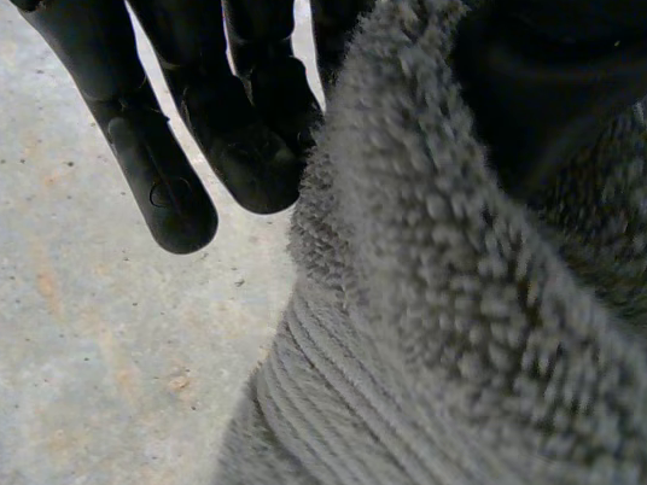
How far away does the spot at (9, 30) sit from the point where this was shot?
Answer:
I'd say 70.5 cm.
What is the true 3D distance from the spot at (263, 299) to the spot at (203, 366)?
Answer:
10.8 cm
Please report the distance between the lens and the spot at (68, 175).
Answer:
The camera is 63.4 cm from the spot at (68, 175).
From the camera, how far is the spot at (263, 299)?
Answer:
About 60.4 cm.
Which is further into the scene, the spot at (19, 54) or the spot at (35, 403)?
Answer:
The spot at (19, 54).
Find the real distance, not the image one, between the spot at (35, 403) and the spot at (9, 30).
Answer:
Around 54.7 cm.
Depth of the spot at (76, 229) from the viewer?
Answer:
Looks like 61.0 cm.
The spot at (203, 366) — depth?
Answer:
Depth: 56.8 cm.
